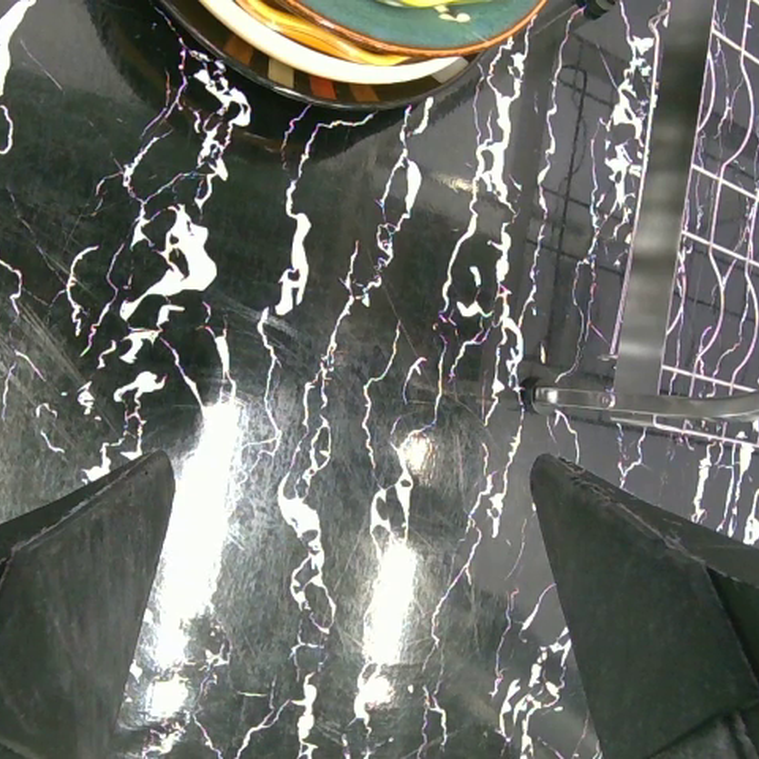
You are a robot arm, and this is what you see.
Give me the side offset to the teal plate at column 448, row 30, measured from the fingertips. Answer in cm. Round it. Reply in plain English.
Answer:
My estimate is 4 centimetres to the right.
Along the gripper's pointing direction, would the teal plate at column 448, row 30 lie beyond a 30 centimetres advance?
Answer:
no
